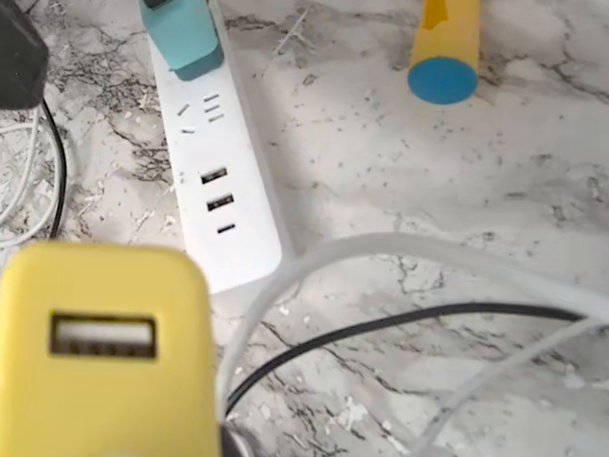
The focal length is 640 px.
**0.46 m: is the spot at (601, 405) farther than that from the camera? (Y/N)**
N

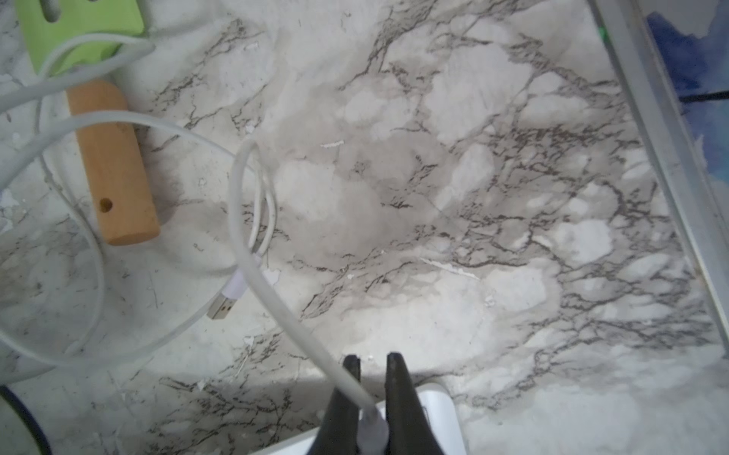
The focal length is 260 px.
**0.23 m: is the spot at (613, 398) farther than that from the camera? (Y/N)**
N

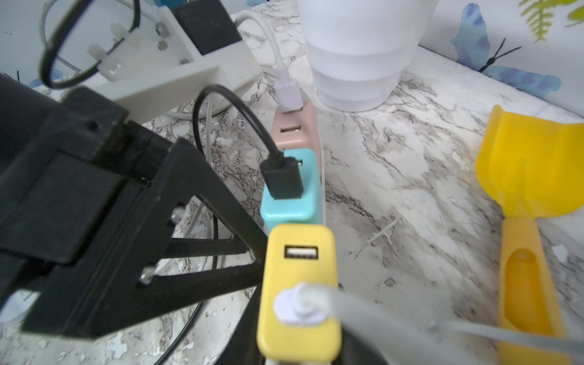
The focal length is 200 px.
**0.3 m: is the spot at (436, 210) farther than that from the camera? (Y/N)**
N

